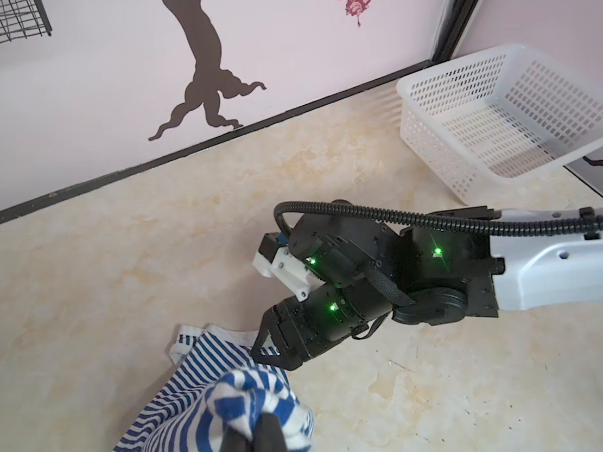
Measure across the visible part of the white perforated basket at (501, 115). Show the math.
Physical size ≈ 33.9 cm
Opposite edges: (416, 152), (579, 77)
Size in the image = √((579 − 416)² + (152 − 77)²) = 179 px
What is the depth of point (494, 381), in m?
0.486
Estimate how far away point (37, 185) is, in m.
0.638
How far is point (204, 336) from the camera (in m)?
0.504
